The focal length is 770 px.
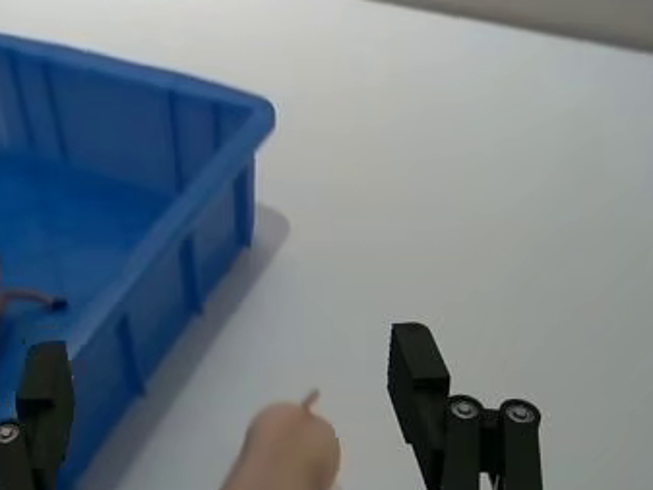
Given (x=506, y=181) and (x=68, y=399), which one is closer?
(x=68, y=399)

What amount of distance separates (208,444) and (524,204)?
20.4cm

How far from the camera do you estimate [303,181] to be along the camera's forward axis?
0.407 meters

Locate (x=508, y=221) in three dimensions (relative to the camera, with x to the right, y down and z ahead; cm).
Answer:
(8.8, -1.2, 39.3)

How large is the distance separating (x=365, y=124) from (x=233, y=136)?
0.121 metres

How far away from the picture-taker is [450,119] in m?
0.450

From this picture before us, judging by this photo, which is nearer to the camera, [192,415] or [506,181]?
[192,415]

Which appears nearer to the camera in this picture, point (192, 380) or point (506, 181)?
point (192, 380)

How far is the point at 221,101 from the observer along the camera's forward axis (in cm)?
33.4

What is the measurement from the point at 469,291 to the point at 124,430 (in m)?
0.163

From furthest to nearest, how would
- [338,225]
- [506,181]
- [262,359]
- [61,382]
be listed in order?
[506,181]
[338,225]
[262,359]
[61,382]

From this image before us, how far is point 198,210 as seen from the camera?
28.7cm

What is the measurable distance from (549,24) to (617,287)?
0.233m

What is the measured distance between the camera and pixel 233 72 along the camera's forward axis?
0.478 meters

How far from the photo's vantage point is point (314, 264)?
0.365 m

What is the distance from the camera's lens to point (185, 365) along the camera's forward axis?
318 millimetres

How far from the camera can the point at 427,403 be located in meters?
0.165

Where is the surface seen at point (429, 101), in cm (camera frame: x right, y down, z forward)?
(6.0, -8.6, 46.0)

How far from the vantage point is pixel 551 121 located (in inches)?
17.76

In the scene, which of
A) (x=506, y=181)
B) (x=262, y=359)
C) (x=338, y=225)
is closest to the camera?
(x=262, y=359)

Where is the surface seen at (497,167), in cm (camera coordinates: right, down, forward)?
(8.9, -4.2, 42.1)

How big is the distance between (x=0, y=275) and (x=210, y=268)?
10.0cm

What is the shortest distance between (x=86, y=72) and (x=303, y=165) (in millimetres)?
127
